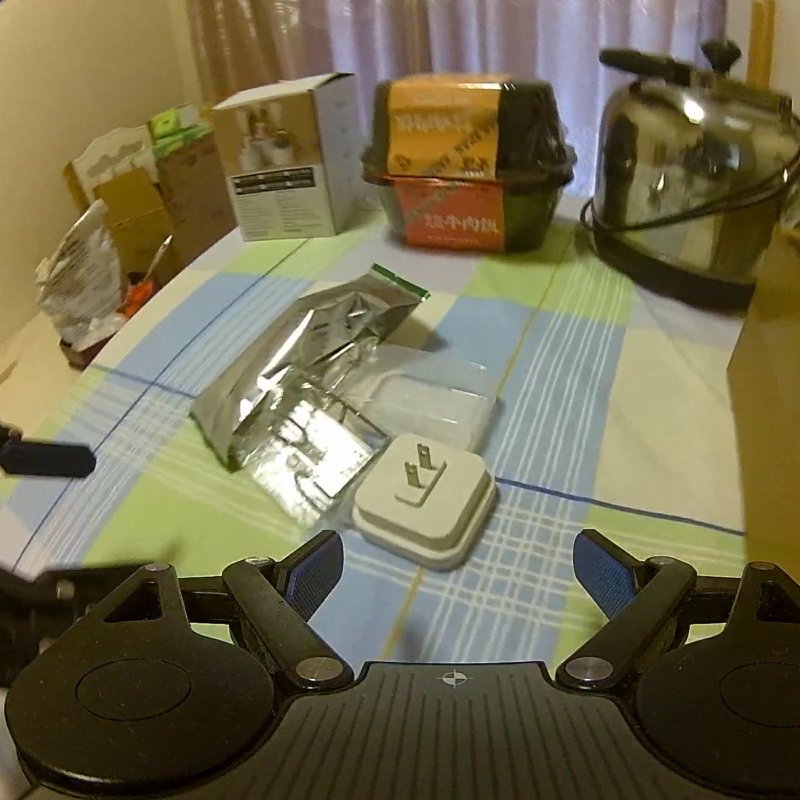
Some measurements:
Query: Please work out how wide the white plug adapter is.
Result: 65 mm
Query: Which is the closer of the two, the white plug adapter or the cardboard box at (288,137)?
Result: the white plug adapter
